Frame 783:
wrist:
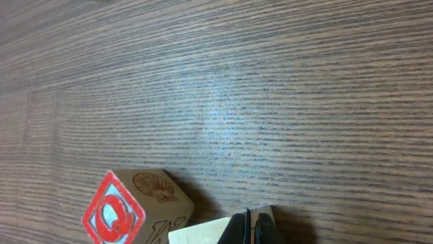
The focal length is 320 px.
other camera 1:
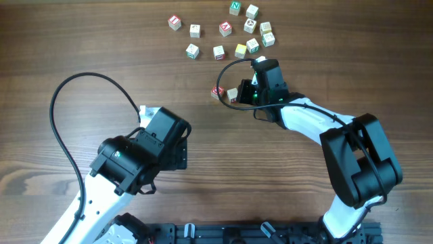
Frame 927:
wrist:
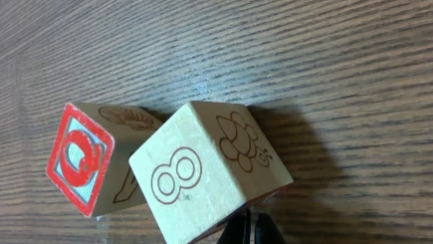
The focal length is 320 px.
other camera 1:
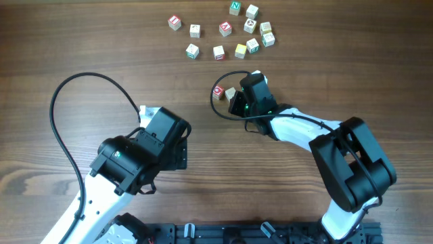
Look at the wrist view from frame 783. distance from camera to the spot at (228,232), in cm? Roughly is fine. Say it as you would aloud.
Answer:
Eight centimetres.
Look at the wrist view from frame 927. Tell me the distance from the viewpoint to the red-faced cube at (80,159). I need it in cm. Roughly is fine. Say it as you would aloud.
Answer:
Eleven centimetres.
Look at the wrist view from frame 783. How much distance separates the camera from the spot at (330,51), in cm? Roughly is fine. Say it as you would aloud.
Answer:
Twelve centimetres.
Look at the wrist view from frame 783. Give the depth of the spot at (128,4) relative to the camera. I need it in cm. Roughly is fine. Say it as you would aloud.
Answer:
Twenty centimetres.
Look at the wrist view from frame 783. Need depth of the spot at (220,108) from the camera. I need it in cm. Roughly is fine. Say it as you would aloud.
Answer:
Fifteen centimetres.
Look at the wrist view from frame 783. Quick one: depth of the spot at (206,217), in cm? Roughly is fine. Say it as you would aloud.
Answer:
Fifteen centimetres.
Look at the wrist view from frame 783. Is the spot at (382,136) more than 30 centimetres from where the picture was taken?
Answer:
No.
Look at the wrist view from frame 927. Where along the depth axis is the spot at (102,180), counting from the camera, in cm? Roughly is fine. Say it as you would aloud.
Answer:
Eleven centimetres.
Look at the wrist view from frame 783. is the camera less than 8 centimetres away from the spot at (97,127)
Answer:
No.
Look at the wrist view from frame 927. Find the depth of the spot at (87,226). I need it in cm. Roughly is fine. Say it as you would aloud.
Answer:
Sixteen centimetres.
